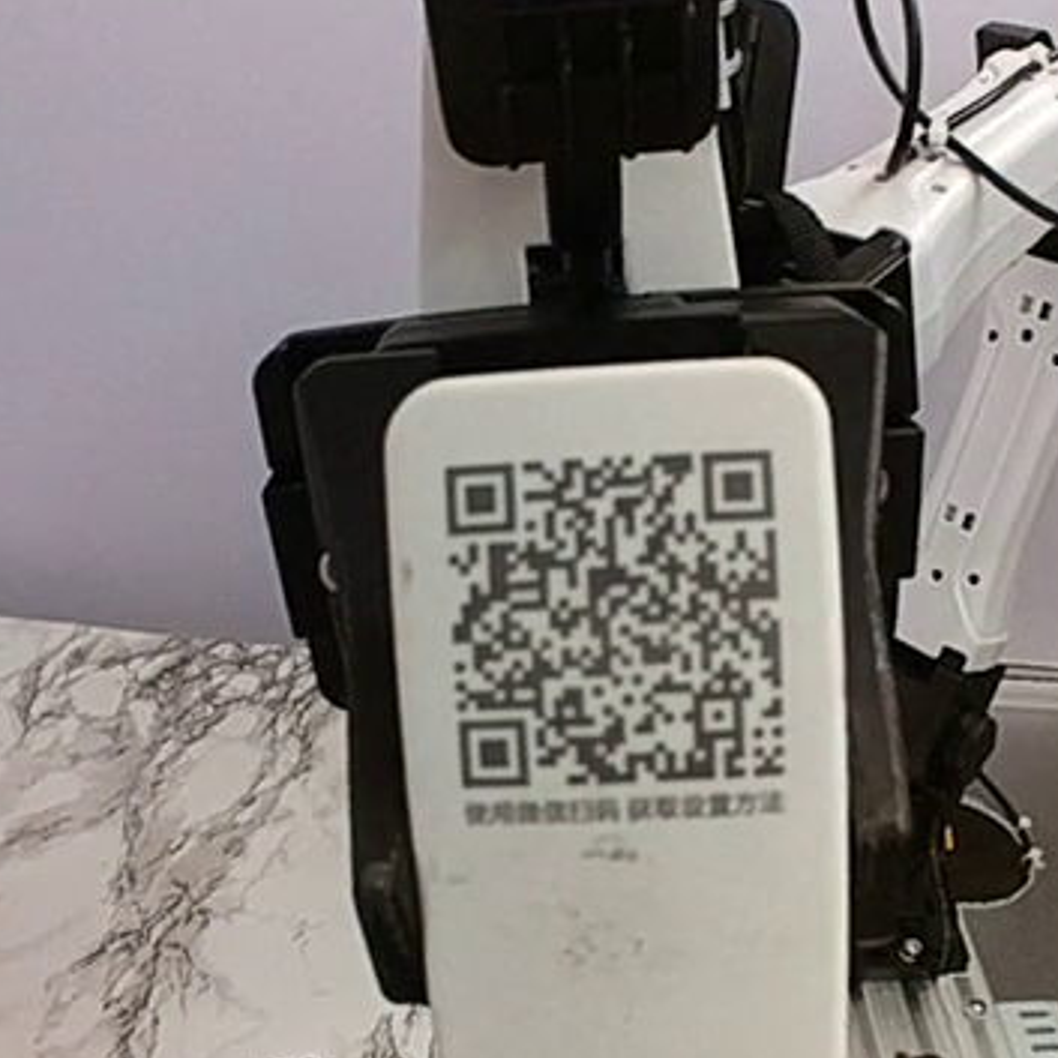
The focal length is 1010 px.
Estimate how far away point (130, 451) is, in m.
0.666
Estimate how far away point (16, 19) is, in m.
0.519
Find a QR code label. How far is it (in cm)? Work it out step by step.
Pixel: (618, 582)
Endpoints: (608, 457), (625, 783)
Apparent size = sqrt((625 - 608)**2 + (783 - 457)**2) = 326 px
True size ~ 2.4 cm
Distance = focal length * true size / apparent size = 1010 * 2.4 / 326 = 7.4 cm
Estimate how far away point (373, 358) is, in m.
0.123
